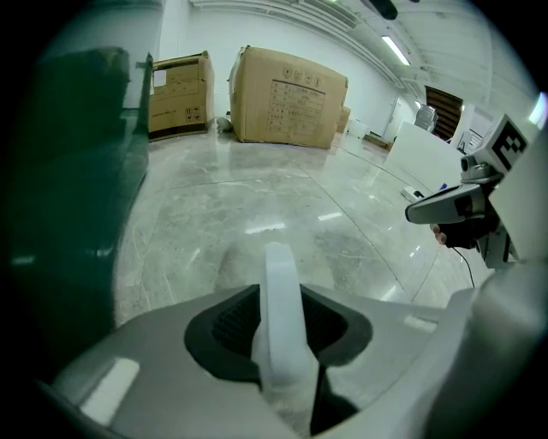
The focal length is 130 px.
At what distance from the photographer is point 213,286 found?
0.14 m

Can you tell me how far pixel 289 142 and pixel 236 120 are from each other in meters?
0.29

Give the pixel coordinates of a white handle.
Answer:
(282,317)

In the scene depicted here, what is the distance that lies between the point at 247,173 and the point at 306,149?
1.442 ft

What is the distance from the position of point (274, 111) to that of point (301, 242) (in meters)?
0.61

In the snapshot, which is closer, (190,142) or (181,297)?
(181,297)

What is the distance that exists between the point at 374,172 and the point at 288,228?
69.9 centimetres

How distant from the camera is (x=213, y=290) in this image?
0.14 meters

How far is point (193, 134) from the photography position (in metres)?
0.68

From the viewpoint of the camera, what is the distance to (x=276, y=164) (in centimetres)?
41.3

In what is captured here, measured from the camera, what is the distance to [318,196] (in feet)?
1.01

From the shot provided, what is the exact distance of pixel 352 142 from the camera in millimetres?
1368

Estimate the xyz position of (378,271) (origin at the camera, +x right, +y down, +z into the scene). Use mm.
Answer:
(180, 86, 180)

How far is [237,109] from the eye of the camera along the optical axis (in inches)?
18.61

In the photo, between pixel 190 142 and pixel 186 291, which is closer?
pixel 186 291

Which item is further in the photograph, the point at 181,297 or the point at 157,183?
the point at 157,183

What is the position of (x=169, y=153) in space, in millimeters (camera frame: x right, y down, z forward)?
(-437, -284, 417)

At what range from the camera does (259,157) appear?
44.3 centimetres
